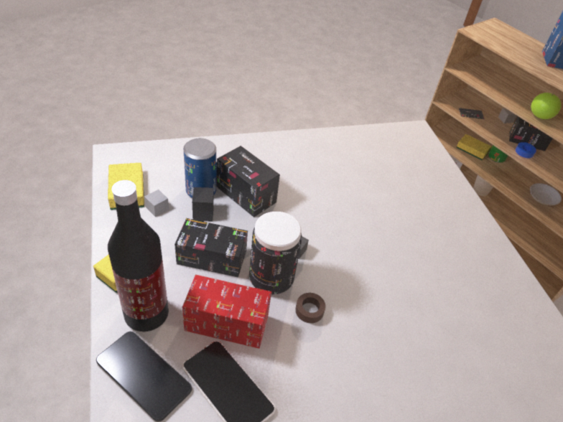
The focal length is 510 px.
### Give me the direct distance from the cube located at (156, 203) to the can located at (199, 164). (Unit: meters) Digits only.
0.12

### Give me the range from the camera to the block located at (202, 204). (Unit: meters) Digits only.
1.00

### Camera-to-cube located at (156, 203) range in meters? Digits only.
1.01

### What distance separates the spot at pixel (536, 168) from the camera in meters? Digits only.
1.67

